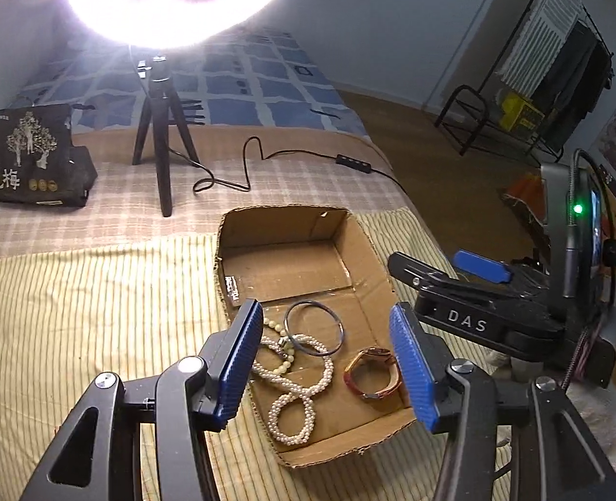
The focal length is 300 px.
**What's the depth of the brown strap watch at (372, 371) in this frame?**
311 millimeters

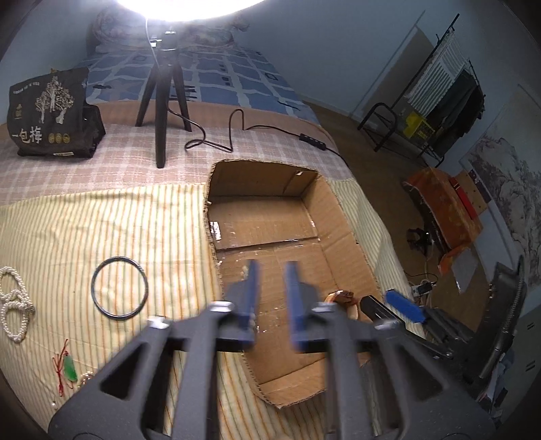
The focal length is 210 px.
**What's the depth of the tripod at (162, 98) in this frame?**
232 millimeters

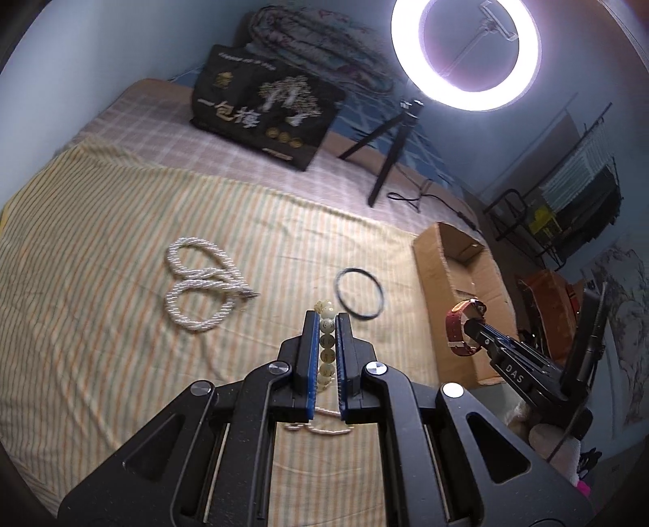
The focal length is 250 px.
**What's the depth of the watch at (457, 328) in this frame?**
208 millimeters

